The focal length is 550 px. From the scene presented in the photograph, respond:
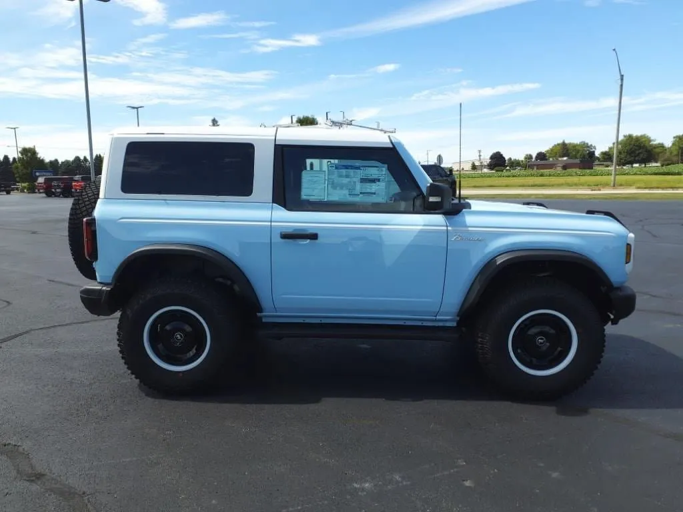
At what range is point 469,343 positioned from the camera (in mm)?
5488

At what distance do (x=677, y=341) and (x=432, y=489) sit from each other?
148 inches

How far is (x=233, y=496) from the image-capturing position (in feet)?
9.32

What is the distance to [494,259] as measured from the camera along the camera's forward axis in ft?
12.9

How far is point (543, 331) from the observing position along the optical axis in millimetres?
4039

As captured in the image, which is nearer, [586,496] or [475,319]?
[586,496]

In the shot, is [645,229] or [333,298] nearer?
[333,298]

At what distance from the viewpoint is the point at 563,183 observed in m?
48.3

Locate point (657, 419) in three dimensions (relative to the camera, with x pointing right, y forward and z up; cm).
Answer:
(214, 374, -111)

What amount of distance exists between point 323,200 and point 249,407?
62.9 inches

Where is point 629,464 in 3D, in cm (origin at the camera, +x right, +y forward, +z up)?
(165, 316, -119)

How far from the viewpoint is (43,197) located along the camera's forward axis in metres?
41.3

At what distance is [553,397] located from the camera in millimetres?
4059

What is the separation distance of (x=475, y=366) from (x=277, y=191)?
2.34 metres

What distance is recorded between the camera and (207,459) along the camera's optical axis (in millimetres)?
3217

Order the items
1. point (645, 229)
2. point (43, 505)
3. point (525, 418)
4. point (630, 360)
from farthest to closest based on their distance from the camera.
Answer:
1. point (645, 229)
2. point (630, 360)
3. point (525, 418)
4. point (43, 505)

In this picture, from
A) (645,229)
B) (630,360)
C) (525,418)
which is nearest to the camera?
(525,418)

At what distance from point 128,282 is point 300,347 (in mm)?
1791

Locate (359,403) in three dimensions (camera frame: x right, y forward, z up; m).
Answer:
(0.13, 4.02, -1.08)

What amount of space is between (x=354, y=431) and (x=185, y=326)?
1.49 m

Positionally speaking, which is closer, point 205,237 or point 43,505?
point 43,505

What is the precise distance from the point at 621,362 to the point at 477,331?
5.57ft

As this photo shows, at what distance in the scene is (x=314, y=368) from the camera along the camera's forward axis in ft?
15.6
